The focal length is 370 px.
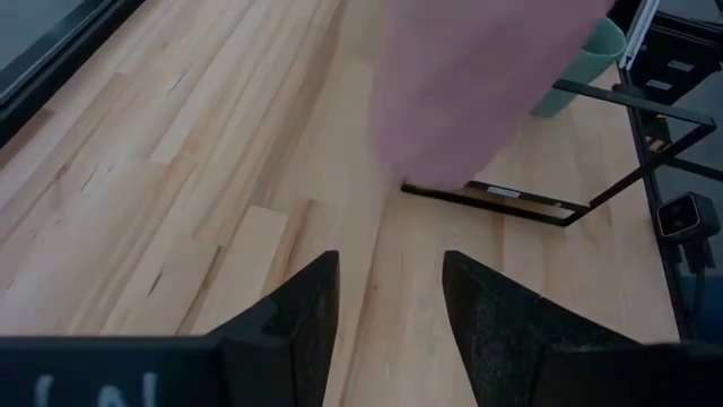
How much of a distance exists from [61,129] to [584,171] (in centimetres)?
61.9

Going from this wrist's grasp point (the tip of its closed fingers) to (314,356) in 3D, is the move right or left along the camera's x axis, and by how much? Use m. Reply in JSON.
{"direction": "left", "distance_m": 0.020}

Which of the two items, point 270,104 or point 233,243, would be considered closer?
point 233,243

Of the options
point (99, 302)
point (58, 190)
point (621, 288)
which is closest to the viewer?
point (99, 302)

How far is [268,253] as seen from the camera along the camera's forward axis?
0.355 metres

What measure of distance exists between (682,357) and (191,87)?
19.48 inches

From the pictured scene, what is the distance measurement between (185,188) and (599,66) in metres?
0.441

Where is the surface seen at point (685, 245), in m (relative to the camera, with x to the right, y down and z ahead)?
(0.365, 0.044, 0.411)

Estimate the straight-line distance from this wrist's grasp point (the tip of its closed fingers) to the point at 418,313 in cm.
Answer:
25.9

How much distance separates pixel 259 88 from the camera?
1.496ft

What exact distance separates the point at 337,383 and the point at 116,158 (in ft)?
1.034

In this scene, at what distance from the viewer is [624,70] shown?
60.8cm

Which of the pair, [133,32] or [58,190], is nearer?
[58,190]

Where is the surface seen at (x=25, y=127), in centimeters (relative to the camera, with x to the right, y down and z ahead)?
(-35.2, -8.3, 37.7)

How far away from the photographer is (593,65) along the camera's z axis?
0.368 metres

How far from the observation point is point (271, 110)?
17.39 inches

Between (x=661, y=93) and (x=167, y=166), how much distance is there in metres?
0.900

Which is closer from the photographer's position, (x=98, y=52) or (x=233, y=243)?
(x=233, y=243)

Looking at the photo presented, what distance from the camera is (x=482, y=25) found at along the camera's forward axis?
0.414ft

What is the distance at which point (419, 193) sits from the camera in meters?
0.416

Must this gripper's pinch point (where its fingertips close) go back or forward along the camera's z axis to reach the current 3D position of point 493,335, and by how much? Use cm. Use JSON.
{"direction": "back", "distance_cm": 3.4}

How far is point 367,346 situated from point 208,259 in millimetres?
168

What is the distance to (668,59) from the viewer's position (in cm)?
68.2

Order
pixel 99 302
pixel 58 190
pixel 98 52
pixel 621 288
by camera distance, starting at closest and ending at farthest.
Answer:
1. pixel 99 302
2. pixel 58 190
3. pixel 621 288
4. pixel 98 52

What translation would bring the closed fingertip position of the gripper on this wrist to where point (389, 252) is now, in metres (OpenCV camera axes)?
(0.016, 0.028, 0.267)

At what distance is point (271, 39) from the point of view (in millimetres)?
504

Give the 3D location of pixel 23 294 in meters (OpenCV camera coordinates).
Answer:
(-0.285, 0.073, 0.303)
